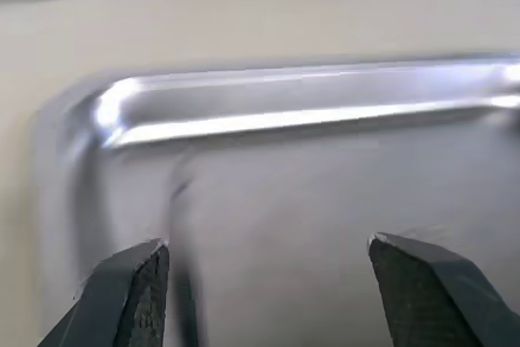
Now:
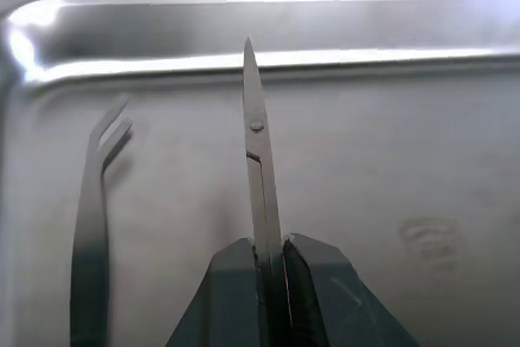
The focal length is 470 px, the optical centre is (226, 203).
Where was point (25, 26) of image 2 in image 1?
[108, 101]
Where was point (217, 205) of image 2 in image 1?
[261, 229]
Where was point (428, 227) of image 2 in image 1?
[416, 236]
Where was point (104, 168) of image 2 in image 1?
[173, 207]
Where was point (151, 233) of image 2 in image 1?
[217, 252]
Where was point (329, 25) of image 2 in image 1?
[324, 92]
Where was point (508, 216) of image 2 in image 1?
[473, 225]
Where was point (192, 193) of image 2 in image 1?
[241, 222]
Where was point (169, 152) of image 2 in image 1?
[219, 192]
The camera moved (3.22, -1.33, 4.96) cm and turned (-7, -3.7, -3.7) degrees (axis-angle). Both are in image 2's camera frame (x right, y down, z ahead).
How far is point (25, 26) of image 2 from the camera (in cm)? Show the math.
Match in image 1: (108, 101)
Lens distortion: small
Corrected for the turn = (108, 101) rotated by (7, 3.7, 3.7) degrees = (145, 34)
Disparity in x = 145 - 25 = 120 px
Pixels from centre = 145 - 226 = -81 px
Depth = (focal length * move right - pixels from centre * move ahead) / disparity = (470 * 3.22 - (-81) * 4.96) / 120 = (1513.4 - (-401.76)) / 120 = 1915.16 / 120 = 16.0 cm
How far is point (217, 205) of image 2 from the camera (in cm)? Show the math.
Match in image 1: (261, 229)
Lens distortion: small
Corrected for the turn = (261, 229) rotated by (7, 3.7, 3.7) degrees = (292, 175)
Disparity in x = 292 - 217 = 75 px
Pixels from centre = 292 - 226 = 66 px
Depth = (focal length * move right - pixels from centre * move ahead) / disparity = (470 * 3.22 - 66 * 4.96) / 75 = (1513.4 - 327.36) / 75 = 1186.04 / 75 = 15.8 cm
